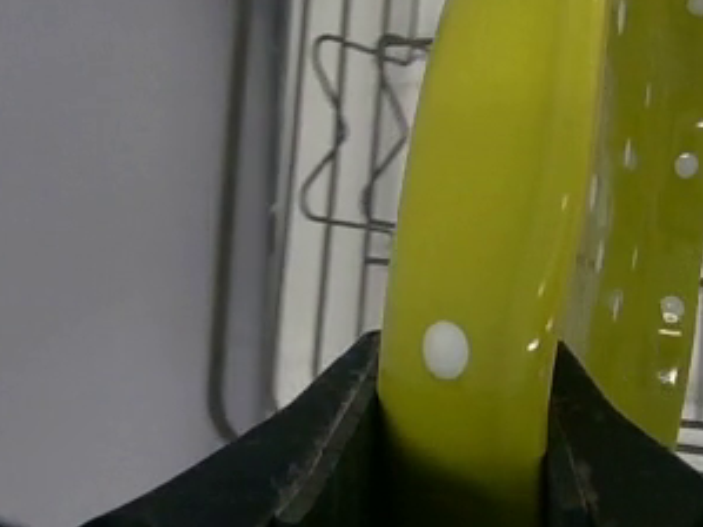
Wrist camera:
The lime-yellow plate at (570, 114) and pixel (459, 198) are 1.5 centimeters apart.
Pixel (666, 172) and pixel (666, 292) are 3.0 centimeters apart.
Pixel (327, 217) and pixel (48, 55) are 15.3 centimeters apart.
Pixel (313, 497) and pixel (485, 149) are 3.8 centimeters apart.
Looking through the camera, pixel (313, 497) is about 8.5 centimeters away.
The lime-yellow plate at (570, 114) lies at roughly 9.1 centimeters from the camera.
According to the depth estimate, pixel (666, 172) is 20.0 centimeters from the camera.
